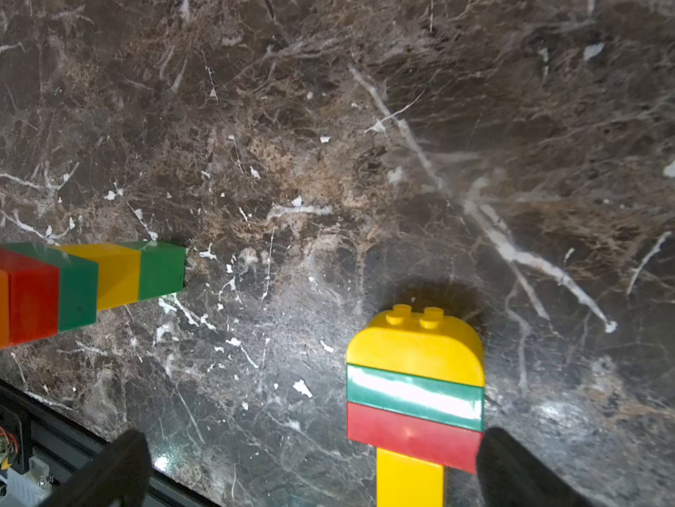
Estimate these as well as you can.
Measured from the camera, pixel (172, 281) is 24.6 cm away.
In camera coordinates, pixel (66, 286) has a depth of 16.7 cm.
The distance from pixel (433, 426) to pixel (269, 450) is 13.5 cm.
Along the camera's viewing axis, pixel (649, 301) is 15.6 cm out.
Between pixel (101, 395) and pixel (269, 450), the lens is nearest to pixel (269, 450).
